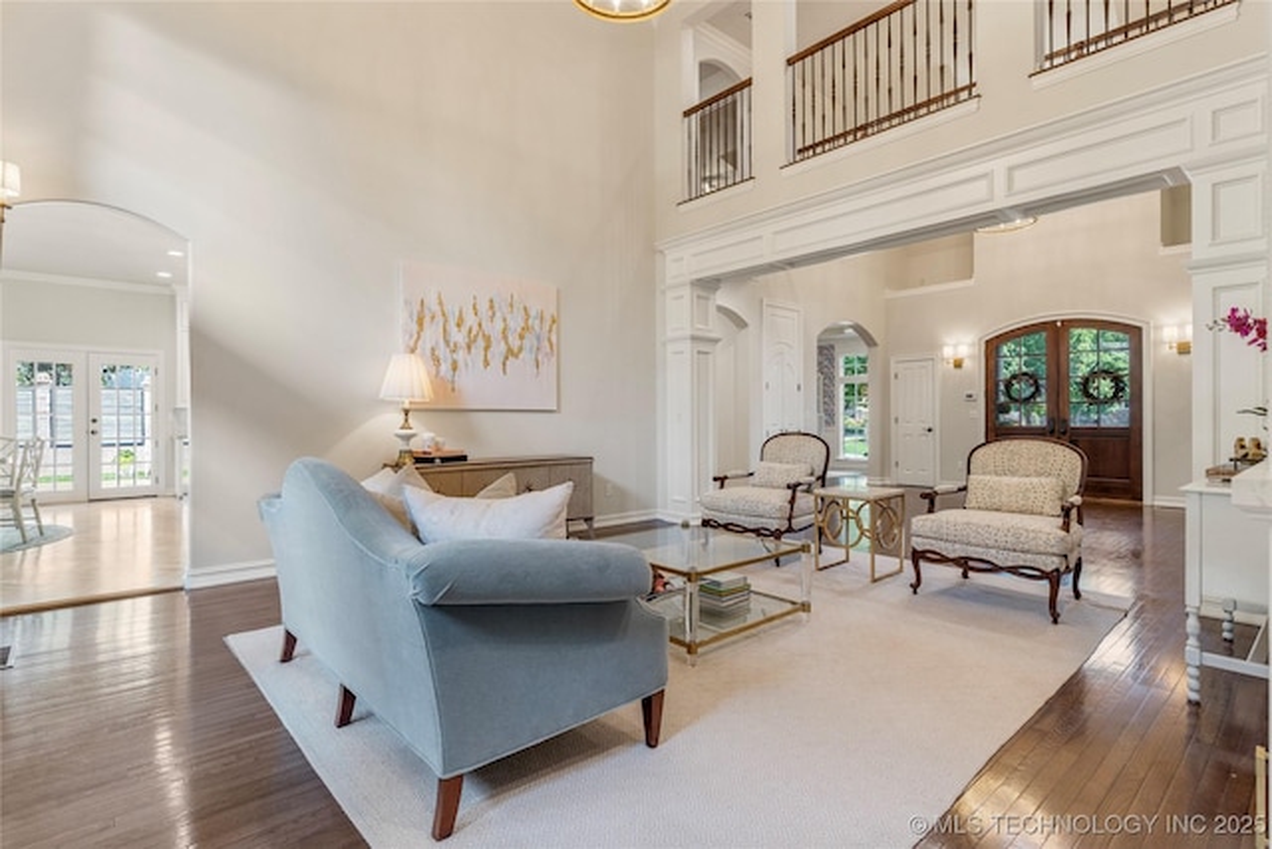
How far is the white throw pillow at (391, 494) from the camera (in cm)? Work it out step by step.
Edges: (363, 479), (415, 532)
Physical size ≈ 28.3 cm
Apparent size = √((415 − 363)² + (532 − 479)²) = 74 px
Focal length ≈ 610 px
Distance = focal length × physical size / apparent size = 610 × 28.3 / 74 = 233.3 cm
